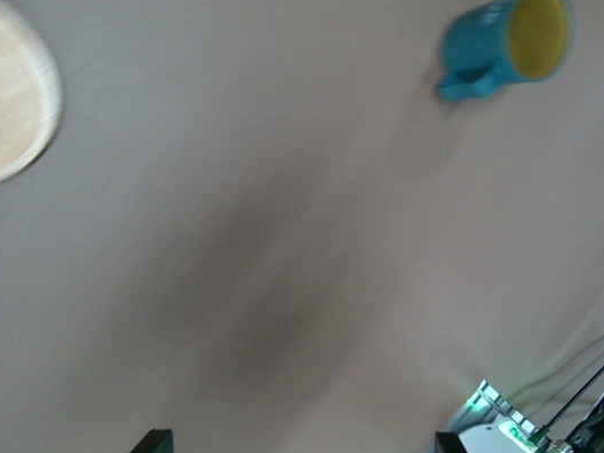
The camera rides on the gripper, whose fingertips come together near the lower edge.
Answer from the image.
Q: Please say distance from gripper finger tip until the cup. In m, please. A rough figure will do.
A: 0.43 m.
